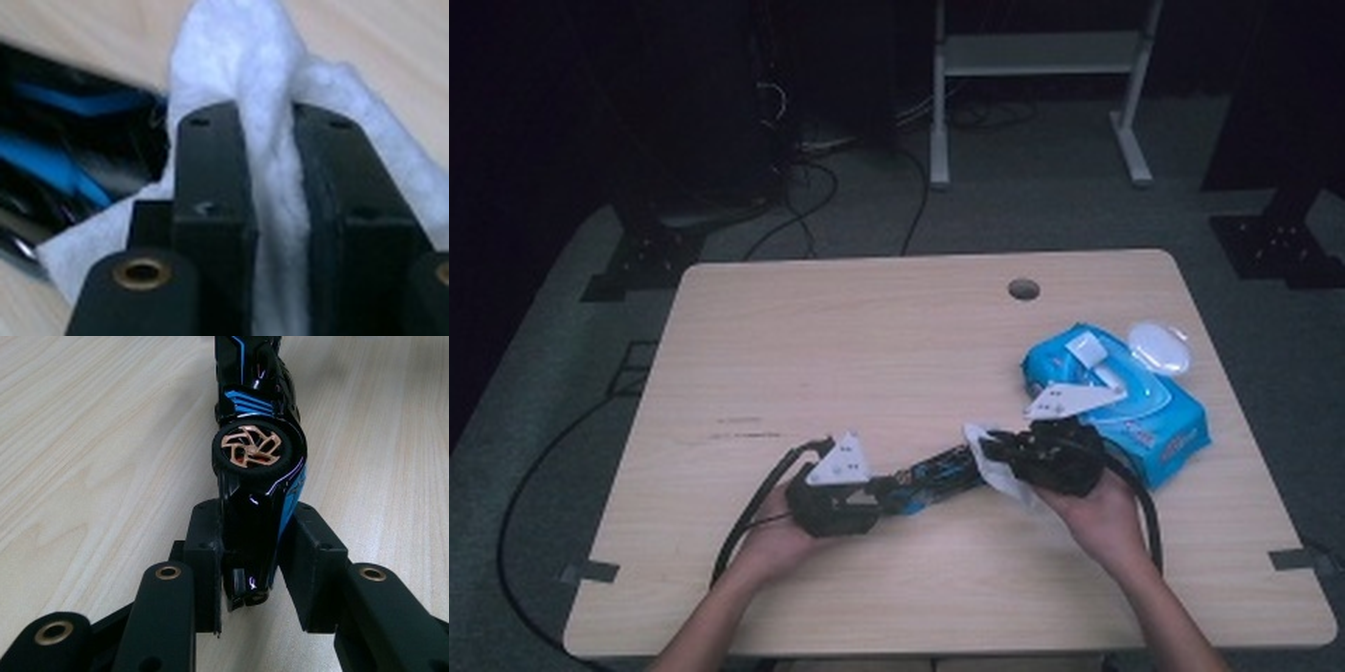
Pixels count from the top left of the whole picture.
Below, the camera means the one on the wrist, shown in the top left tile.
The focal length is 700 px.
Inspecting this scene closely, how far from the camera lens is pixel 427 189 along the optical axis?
11.2cm

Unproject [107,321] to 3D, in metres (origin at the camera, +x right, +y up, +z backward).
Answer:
(-0.010, -0.013, -0.063)

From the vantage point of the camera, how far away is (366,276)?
0.075 m

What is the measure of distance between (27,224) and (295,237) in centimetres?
9.6

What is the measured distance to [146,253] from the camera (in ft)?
0.235

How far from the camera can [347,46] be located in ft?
0.748

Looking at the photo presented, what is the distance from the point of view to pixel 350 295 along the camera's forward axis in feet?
0.250

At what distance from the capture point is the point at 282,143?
10.2 centimetres

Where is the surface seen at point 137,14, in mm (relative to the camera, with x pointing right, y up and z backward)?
(-31, 54, -241)

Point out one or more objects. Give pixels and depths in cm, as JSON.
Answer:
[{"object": "white wet wipe", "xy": [244, 46], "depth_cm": 11.5}]

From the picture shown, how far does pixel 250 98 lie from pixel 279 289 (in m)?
0.031

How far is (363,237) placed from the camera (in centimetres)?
7.4

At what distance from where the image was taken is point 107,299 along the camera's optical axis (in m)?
0.066
